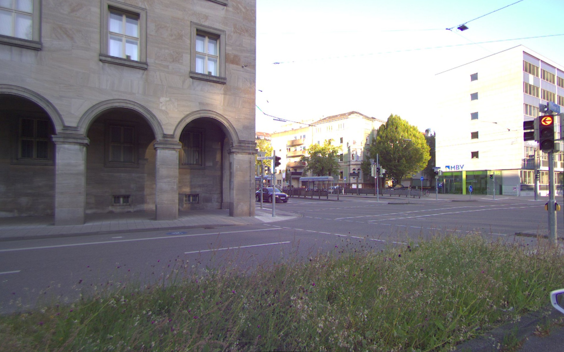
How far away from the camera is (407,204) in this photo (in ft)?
72.1

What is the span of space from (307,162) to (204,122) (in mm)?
45959

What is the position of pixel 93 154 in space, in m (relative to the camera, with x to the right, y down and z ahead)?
(-9.63, -1.16, 14.63)

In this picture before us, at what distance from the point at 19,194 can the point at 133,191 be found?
462 centimetres

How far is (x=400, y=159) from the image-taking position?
54.0m

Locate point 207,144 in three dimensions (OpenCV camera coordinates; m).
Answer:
(-4.67, -1.95, 17.53)

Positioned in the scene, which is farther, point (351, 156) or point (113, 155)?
point (351, 156)

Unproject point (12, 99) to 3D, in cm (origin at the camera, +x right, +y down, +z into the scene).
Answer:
(-1232, -343, 1311)

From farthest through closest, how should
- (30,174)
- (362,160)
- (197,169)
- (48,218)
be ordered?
1. (362,160)
2. (197,169)
3. (30,174)
4. (48,218)

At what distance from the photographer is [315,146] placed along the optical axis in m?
62.9

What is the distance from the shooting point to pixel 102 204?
14802 mm

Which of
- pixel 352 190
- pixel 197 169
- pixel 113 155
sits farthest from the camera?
pixel 352 190

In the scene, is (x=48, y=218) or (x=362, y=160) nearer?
(x=48, y=218)

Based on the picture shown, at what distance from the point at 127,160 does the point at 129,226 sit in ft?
19.9

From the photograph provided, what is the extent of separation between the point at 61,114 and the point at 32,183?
181 inches

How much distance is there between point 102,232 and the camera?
10190 mm

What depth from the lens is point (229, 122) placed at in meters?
14.7

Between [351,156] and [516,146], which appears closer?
[516,146]

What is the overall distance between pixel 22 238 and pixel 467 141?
59.7 meters

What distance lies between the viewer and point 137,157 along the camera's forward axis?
15.6 meters

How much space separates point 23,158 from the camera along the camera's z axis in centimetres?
1327

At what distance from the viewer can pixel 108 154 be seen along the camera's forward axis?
600 inches

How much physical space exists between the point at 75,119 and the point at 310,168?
204 feet
